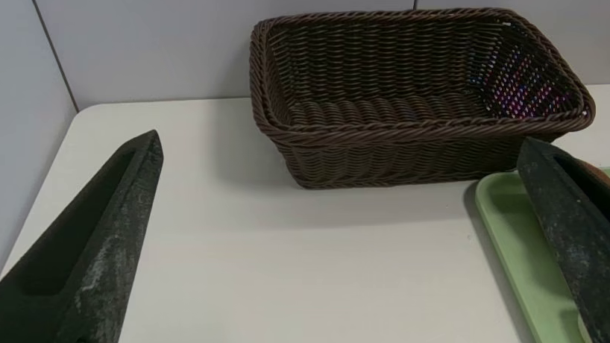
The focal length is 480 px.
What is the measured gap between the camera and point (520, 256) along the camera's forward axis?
41.4 centimetres

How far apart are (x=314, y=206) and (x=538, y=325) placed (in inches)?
8.35

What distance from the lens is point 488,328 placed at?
0.370 meters

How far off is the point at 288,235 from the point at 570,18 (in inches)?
16.16

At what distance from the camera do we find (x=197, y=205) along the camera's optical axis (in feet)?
1.529

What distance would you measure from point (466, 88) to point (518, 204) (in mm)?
179

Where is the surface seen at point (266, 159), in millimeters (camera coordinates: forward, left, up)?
(513, 41, 13)

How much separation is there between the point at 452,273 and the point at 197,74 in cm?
36.2

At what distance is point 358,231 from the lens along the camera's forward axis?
44.0 cm

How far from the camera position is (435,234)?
0.436m

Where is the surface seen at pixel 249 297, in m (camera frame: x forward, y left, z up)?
(0.392, 0.045, -0.102)

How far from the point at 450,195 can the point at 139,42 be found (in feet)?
1.229

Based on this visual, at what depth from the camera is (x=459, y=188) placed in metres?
0.478

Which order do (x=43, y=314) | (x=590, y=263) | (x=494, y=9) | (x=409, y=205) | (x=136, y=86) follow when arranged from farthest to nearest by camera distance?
(x=136, y=86)
(x=494, y=9)
(x=409, y=205)
(x=590, y=263)
(x=43, y=314)

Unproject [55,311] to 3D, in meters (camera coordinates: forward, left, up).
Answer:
(0.069, 0.036, -0.020)

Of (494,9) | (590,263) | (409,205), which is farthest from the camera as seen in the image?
(494,9)

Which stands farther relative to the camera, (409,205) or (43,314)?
(409,205)

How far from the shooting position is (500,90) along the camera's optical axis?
21.24 inches

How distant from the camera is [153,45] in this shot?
54.0cm

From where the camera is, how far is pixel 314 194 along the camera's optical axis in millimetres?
474

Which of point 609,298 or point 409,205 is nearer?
point 609,298

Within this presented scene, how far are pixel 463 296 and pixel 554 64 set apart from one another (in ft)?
0.792

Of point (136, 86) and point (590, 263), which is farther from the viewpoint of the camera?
point (136, 86)
